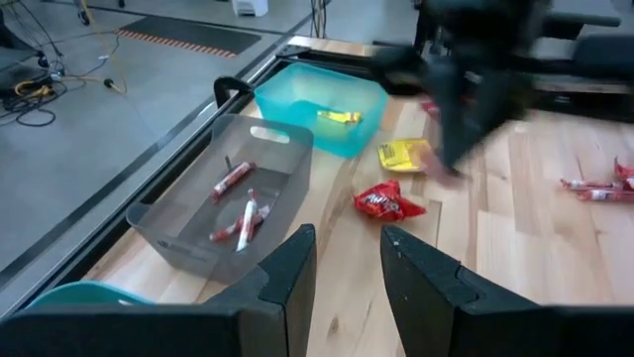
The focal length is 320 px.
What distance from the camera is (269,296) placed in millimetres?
60

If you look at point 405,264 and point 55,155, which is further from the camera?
point 55,155

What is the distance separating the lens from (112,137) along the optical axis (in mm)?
1985

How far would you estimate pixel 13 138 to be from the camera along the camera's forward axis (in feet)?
6.557

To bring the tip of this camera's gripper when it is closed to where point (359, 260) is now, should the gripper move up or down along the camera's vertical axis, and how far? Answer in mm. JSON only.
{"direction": "down", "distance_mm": 69}

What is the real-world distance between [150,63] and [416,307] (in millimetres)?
3128

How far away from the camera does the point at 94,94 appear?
2.352 meters

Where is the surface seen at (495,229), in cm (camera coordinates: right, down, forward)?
(21.2, 5.8, 38.5)

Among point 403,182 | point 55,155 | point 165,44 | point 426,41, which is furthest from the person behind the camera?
point 165,44

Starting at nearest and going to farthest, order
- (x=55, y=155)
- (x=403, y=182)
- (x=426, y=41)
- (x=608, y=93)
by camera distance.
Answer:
(x=608, y=93), (x=403, y=182), (x=426, y=41), (x=55, y=155)

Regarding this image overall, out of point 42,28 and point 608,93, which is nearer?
point 608,93

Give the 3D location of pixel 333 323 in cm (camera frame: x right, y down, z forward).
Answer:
(1.3, 13.8, 31.0)

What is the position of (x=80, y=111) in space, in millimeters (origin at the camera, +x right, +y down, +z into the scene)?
(-1656, -484, 2198)

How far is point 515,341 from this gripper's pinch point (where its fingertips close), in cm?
6.8

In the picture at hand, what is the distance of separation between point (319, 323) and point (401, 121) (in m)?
0.364

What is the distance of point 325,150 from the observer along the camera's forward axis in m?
0.494

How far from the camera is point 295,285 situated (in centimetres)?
6.6

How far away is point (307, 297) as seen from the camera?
8.2cm

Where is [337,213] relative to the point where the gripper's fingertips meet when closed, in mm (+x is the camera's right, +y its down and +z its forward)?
(12, 22, 298)

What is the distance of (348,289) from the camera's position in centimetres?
33.5

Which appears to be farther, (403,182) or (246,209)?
(403,182)

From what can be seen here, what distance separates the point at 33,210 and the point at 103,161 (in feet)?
1.331

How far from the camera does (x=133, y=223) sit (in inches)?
11.76

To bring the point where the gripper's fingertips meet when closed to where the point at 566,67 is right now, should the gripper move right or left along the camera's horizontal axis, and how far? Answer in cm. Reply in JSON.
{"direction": "right", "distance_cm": 14.4}

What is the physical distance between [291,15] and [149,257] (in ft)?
11.466

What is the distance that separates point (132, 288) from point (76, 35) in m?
3.853

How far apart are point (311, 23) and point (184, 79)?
1448 millimetres
